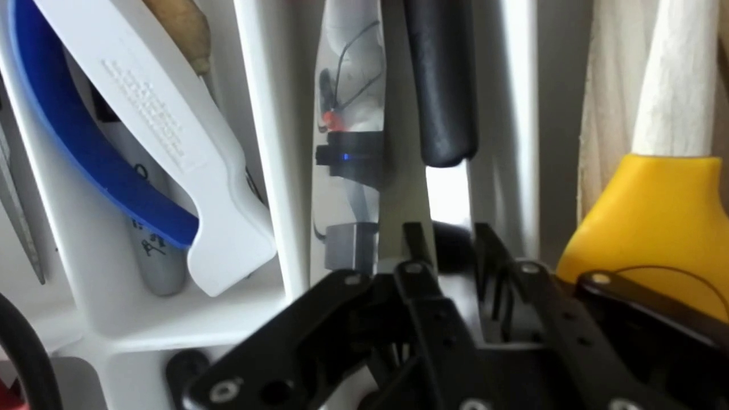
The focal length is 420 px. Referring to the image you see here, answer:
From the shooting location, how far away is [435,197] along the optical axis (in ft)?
0.517

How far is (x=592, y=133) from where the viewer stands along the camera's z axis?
0.146 meters

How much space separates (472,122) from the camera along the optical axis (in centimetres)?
14.2

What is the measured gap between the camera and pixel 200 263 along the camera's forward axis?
0.623 ft

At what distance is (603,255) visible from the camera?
0.429ft

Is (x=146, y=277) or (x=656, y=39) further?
(x=146, y=277)

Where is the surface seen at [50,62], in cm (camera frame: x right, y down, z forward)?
(-12.4, -5.6, 16.3)

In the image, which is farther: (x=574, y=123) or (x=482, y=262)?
(x=574, y=123)

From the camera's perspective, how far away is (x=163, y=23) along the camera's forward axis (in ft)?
0.530

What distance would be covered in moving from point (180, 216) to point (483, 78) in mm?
143

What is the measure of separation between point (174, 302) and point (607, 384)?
0.188 metres

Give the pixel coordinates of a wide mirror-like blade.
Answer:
[347, 74]

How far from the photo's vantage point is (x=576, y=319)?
0.315ft

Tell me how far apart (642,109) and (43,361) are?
250mm

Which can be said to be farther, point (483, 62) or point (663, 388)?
point (483, 62)

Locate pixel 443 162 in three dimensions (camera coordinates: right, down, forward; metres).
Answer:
(0.027, -0.015, 0.147)

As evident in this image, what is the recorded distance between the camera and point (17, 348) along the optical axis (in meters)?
0.173

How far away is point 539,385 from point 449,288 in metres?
0.075
